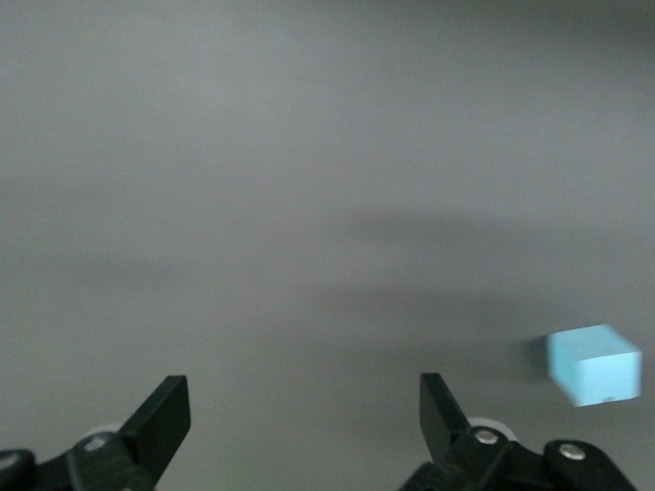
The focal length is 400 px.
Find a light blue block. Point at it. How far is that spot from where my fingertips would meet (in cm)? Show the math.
Where the fingertips would meet: pixel (305, 399), depth ≈ 16.4 cm
Light blue block: pixel (595, 363), depth ≈ 41.5 cm
Ahead = object depth − fingertip depth = 41.5 − 16.4 = 25.1 cm
Right of the fingertips ≈ 29.0 cm
Down from the fingertips ≈ 5.8 cm
Distance = √(ahead² + right² + down²) = √(25.1² + 29.0² + 5.8²) = 38.8 cm
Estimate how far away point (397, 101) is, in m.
0.396
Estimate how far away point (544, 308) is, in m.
0.453
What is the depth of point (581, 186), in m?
0.414
